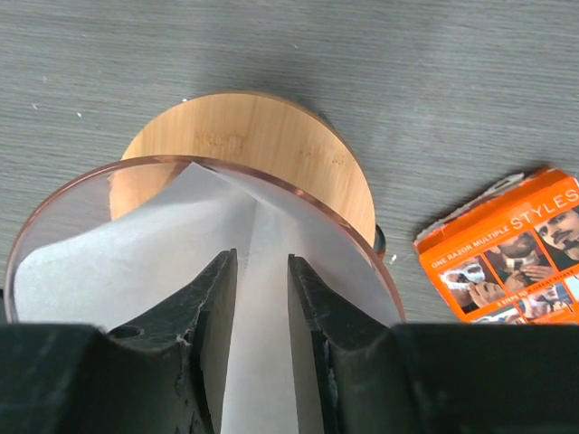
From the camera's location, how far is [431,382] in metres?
0.032

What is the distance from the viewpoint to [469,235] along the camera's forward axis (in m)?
0.257

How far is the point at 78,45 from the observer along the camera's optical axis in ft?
0.825

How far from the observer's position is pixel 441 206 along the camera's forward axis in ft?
0.901

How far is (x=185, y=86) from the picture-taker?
0.257m

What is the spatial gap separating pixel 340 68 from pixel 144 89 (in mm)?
131

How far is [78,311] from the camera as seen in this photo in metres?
0.121

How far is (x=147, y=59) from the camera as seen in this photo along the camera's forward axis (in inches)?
9.89

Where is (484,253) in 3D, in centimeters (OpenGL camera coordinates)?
(12.6, -2.4, -26.0)

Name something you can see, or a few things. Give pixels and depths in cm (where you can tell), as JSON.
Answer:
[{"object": "glass dripper", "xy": [199, 161]}, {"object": "counter", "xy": [425, 72], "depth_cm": 24.0}, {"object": "coffee filter", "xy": [154, 262]}]

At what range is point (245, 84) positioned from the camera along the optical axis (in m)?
0.253

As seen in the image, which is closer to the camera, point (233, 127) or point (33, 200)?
point (233, 127)

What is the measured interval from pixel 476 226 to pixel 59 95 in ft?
0.973

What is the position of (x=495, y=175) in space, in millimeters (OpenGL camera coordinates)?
(134, 27, -262)

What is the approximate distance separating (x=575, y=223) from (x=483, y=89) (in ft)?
0.325

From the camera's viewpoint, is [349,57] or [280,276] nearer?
[280,276]

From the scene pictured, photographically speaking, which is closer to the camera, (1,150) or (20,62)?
(20,62)

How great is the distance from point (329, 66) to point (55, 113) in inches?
7.76
